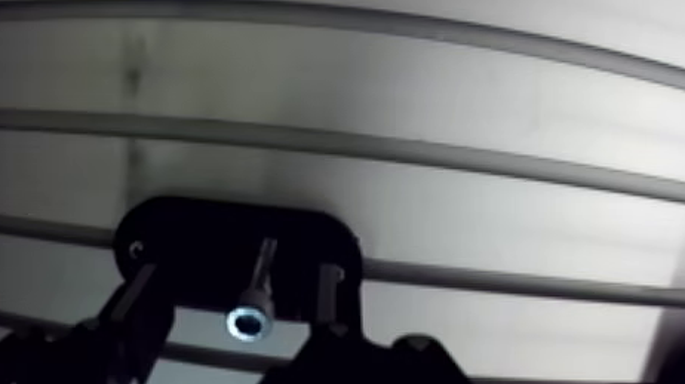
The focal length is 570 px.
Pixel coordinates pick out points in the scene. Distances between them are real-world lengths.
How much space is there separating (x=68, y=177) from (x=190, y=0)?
93 millimetres

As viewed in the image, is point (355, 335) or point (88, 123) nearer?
point (355, 335)

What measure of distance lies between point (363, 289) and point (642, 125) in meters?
0.139

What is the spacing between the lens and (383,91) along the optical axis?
219mm

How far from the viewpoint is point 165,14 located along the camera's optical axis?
8.70 inches

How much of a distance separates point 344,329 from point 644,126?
6.56 inches

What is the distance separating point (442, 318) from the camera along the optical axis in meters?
0.237

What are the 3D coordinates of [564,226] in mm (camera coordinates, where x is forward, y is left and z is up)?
(227, -94, -14)

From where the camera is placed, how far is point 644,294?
0.787ft

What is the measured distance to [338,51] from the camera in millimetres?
217

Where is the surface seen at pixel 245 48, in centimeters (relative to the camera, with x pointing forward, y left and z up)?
(21.8, 3.8, 5.7)

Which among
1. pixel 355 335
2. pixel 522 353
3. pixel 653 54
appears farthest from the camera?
pixel 522 353

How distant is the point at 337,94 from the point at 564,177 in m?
0.101

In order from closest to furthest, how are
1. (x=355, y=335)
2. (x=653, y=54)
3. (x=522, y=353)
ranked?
(x=355, y=335), (x=653, y=54), (x=522, y=353)

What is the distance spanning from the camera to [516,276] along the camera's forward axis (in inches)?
9.44

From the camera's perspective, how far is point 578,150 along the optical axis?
221 millimetres

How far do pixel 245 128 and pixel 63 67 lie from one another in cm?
8.6

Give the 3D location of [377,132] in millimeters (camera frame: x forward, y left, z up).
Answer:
(222, -14, 23)

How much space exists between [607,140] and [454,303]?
95mm

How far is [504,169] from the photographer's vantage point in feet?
0.753

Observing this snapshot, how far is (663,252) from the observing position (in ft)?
0.748
